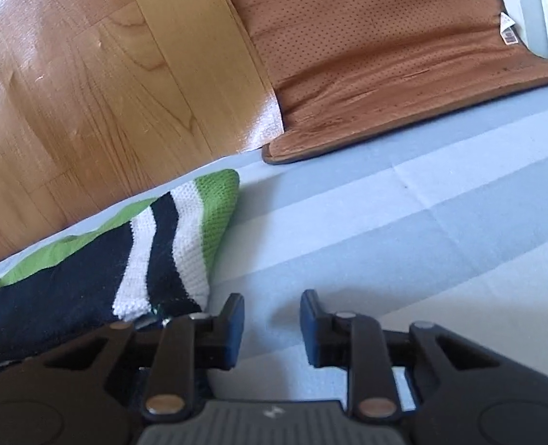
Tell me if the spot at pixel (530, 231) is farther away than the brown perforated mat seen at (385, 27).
No.
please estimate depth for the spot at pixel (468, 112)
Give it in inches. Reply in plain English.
The image puts the spot at pixel (468, 112) at a depth of 10.9 in.
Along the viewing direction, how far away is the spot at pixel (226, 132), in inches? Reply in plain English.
Measured from the camera, the spot at pixel (226, 132) is 16.1 in away.
